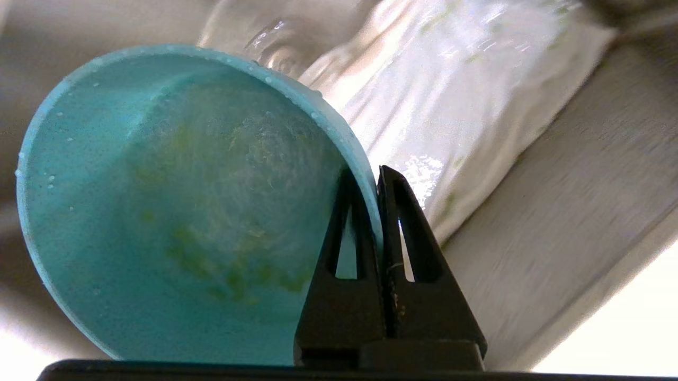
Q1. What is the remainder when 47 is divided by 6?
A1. The remainder when 47 is divided by 6 is 5.

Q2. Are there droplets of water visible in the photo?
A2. Yes, there are droplets.

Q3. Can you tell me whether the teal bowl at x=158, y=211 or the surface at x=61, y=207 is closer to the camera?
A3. the surface at x=61, y=207

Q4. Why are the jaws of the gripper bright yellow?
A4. The jaws of the gripper are black, not bright yellow.

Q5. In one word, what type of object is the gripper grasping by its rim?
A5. Bowl

